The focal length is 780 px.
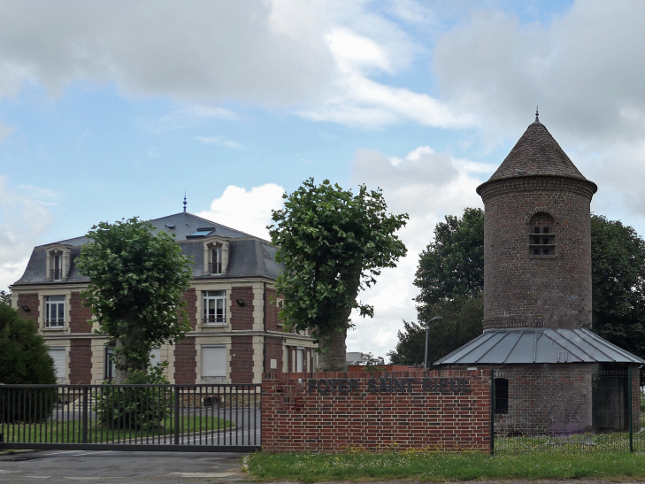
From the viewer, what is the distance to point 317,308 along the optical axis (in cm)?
2434

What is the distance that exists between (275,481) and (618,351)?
1637 cm

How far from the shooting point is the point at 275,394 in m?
17.0

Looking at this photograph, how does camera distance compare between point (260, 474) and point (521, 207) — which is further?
point (521, 207)

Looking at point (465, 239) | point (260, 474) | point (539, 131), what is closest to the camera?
point (260, 474)

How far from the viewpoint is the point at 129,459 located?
17033mm

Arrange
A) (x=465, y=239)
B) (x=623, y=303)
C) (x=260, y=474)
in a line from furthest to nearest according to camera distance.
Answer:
1. (x=465, y=239)
2. (x=623, y=303)
3. (x=260, y=474)

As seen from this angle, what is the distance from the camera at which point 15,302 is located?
5095cm

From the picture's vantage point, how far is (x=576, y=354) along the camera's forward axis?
81.9ft

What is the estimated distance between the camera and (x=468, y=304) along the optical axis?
49620mm

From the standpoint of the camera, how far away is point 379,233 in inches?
973

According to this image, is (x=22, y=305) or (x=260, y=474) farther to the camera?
(x=22, y=305)

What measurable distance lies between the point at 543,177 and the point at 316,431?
49.8ft

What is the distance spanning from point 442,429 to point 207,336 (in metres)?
32.7

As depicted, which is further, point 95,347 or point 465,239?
point 465,239

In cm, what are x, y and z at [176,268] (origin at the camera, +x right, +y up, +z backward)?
(-503, -92, -2699)

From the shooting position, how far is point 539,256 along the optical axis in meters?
27.8

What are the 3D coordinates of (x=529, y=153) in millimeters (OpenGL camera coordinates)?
(7597, 3246, -28730)

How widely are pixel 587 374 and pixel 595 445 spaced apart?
24.9 feet

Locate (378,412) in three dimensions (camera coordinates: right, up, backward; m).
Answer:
(1.17, -3.58, -16.41)

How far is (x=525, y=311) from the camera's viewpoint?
2762 cm

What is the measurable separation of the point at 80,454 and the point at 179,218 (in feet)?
122

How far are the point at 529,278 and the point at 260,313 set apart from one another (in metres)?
22.4
